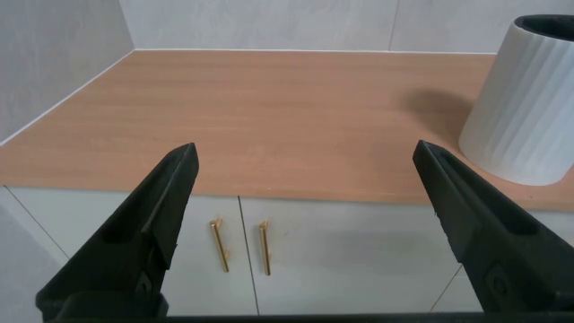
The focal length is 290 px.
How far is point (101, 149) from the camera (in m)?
0.491
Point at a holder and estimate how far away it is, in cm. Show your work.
Position in the image: (525, 99)
Endpoints: (516, 19), (516, 182)
Span in pixels = 182 - 19 = 163 px
Actual span ~ 22.3 cm
Depth = focal length * actual span / span in pixels = 290 * 22.3 / 163 = 39.7 cm
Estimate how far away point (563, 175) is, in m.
0.425
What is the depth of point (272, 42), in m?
0.878
